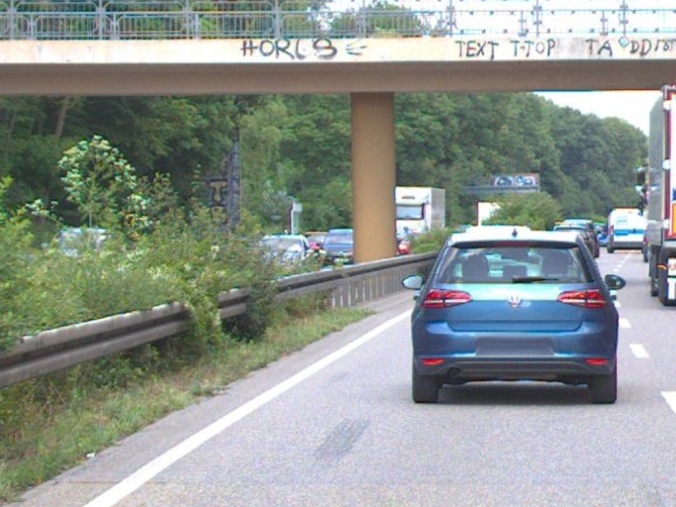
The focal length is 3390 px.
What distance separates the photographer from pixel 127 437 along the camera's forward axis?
2302cm

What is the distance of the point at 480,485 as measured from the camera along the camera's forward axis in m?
19.7

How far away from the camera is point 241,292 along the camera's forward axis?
33760 millimetres

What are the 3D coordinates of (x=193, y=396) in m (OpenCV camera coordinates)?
(-1.20, 1.18, 28.24)

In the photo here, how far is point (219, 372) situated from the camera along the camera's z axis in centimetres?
3221

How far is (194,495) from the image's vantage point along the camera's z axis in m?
19.1

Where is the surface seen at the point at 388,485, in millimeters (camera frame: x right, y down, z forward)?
(290, 1333, 19638)

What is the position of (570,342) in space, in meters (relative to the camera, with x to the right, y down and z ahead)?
(1.84, 0.69, 26.80)

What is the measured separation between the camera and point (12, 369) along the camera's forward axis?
21.1m

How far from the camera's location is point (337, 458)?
2187cm

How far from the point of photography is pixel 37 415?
23.6m

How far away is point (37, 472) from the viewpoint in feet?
63.9
